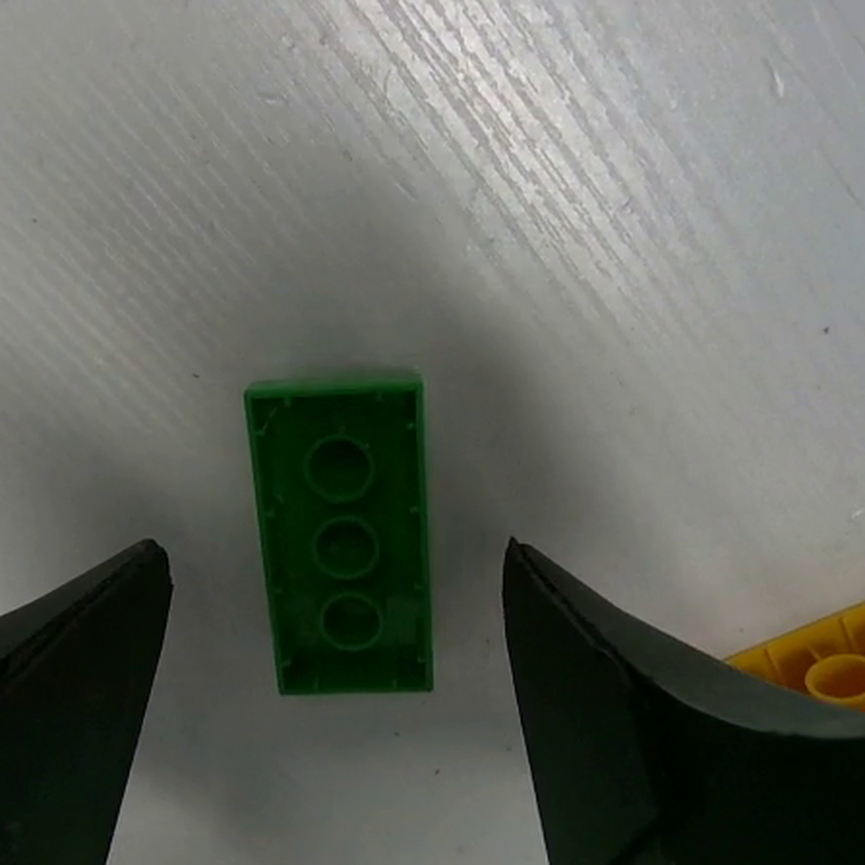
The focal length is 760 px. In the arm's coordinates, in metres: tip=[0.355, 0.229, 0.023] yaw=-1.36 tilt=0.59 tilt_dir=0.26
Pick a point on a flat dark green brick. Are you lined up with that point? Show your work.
Flat dark green brick: at (339, 533)
Where the gripper would land: (334, 560)
Offset right in the image ~ 0.001 m
Offset up in the image ~ 0.006 m
Image right, in the arm's axes = (cos(yaw), sin(yaw)) = (cos(-1.36), sin(-1.36)) = (0.209, -0.978)
Image up, in the arm's axes = (-sin(yaw), cos(yaw)) = (0.978, 0.209)
Move = offset right * image right + offset up * image up = 0.001 * (0.209, -0.978) + 0.006 * (0.978, 0.209) = (0.006, 0.000) m
Target = tip + move = (0.355, 0.229) + (0.006, 0.000) = (0.361, 0.229) m
Length of the move = sqrt(0.006**2 + 0.000**2) = 0.006 m
Lined up (within 0.02 m)? 0.006 < 0.02, so yes
